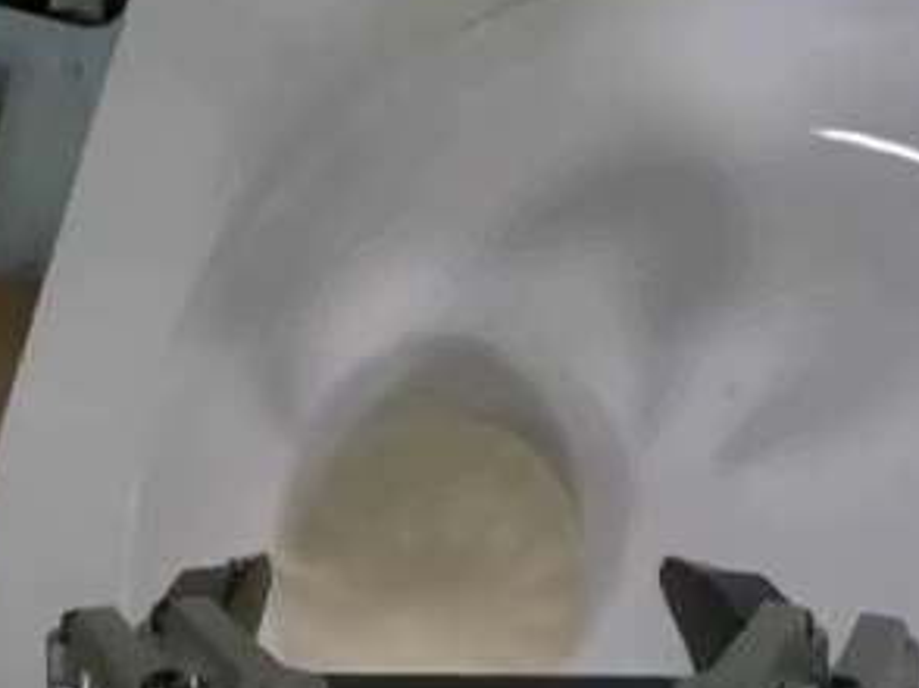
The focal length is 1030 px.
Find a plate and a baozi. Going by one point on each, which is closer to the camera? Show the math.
Plate: pixel (911, 383), depth: about 26.5 cm
Baozi: pixel (439, 536), depth: about 23.5 cm
Depths: 23.5 < 26.5
Closer: baozi
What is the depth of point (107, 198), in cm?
28.9
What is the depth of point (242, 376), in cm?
26.2
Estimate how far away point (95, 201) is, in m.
0.29
